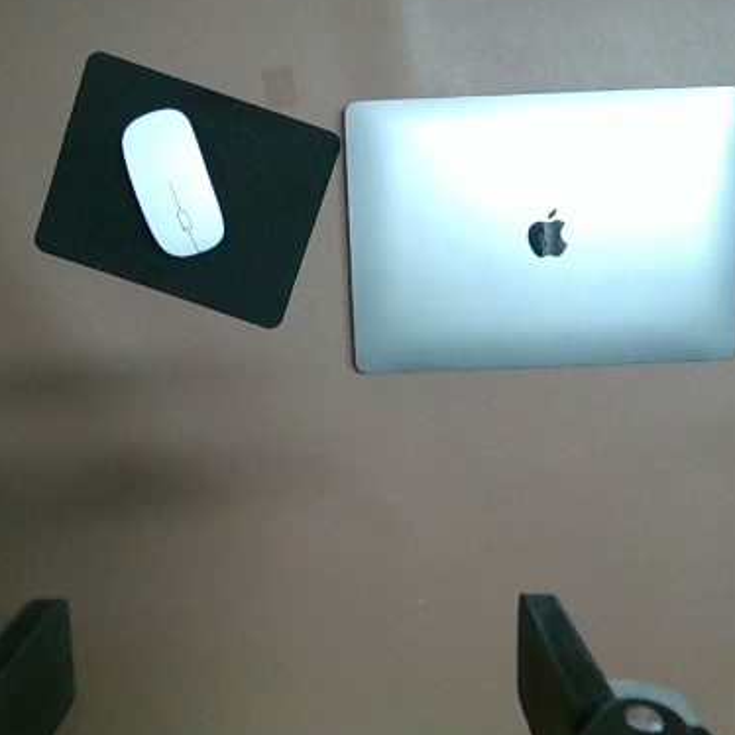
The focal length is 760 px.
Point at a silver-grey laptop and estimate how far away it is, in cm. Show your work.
Position in the image: (533, 228)
Edges: (542, 95), (553, 364)
Apparent size = √((553 - 542)² + (364 - 95)²) = 269 px
Physical size ≈ 20.8 cm
Distance from the camera = focal length · physical size / apparent size = 760 · 20.8 / 269 = 58.8 cm
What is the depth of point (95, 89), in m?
0.585
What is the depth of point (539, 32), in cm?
57.3
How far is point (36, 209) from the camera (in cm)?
60.0
